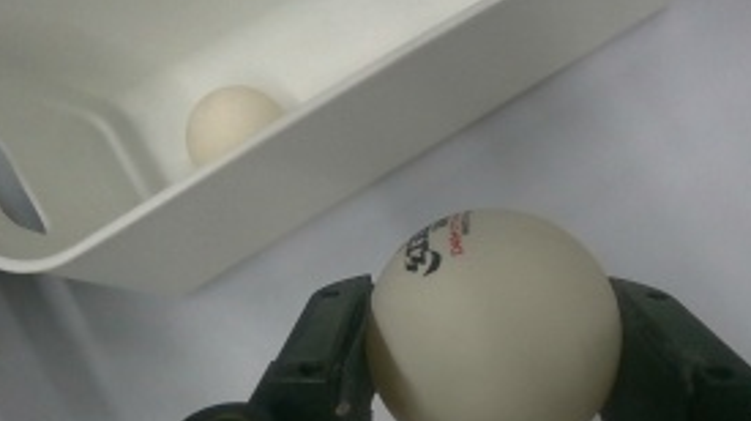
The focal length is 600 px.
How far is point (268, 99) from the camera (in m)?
0.23
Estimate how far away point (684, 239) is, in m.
0.25
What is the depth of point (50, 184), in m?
0.20
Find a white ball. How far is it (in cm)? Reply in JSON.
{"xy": [238, 110], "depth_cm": 21.5}
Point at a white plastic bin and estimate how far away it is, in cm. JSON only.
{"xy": [77, 56], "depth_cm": 21.6}
